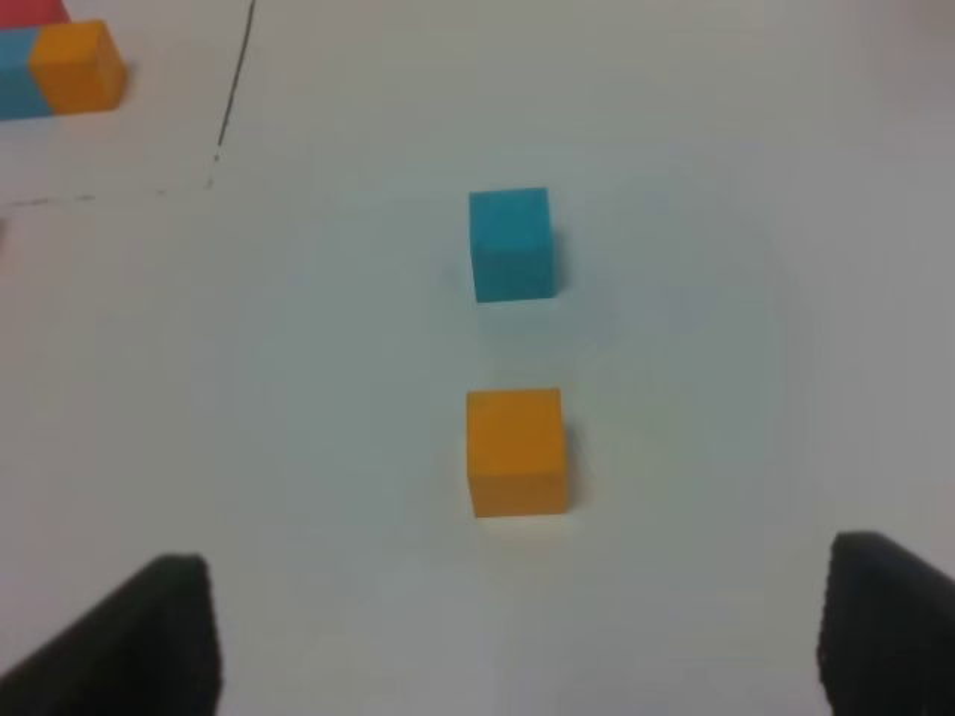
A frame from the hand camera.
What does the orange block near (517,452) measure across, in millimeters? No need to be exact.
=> 40 mm
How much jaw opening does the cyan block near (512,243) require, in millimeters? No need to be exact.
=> 41 mm
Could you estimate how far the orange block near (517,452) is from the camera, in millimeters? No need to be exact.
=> 363 mm
